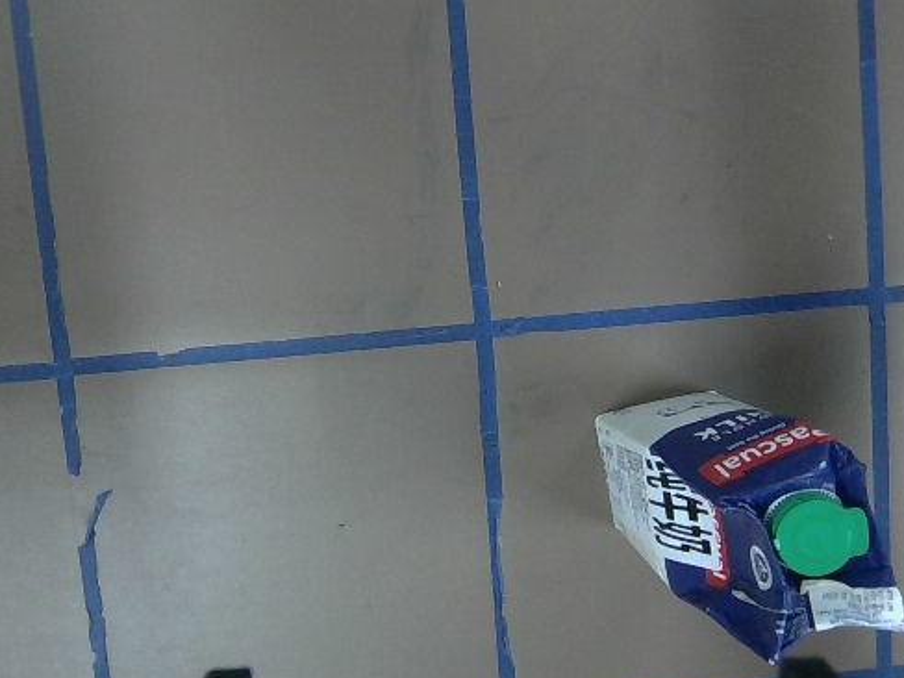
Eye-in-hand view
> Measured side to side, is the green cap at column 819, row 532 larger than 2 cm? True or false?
True
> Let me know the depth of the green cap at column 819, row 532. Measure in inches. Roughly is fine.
It's 13 in away.
